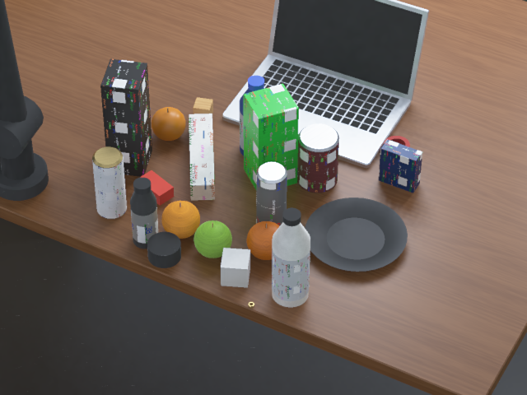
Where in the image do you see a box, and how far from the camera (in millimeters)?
(400, 165), 3032 millimeters

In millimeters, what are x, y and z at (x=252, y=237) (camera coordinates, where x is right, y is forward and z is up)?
(-19, 2910, -69)

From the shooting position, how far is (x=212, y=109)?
320.1cm

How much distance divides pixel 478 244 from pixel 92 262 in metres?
1.458

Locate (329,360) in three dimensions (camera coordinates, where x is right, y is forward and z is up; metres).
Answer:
(0.156, 3.967, -0.382)

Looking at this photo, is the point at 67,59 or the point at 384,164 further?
the point at 67,59

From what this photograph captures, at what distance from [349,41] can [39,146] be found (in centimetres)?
62.2

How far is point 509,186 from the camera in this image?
3.076m

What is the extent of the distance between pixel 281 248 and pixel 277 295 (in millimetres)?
116

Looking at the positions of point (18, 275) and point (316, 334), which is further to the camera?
point (18, 275)

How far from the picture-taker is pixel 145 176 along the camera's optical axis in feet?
10.030

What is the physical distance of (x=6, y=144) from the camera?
116.31 inches

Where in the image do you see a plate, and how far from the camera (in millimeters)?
(356, 234), 2983 millimeters

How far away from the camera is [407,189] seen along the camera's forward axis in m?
3.064

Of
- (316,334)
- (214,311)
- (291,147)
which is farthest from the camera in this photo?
(214,311)

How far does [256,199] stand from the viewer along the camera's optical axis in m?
2.952

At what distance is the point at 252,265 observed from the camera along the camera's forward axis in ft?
9.627

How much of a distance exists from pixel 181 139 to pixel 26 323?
1.056 m

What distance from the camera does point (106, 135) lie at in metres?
3.031
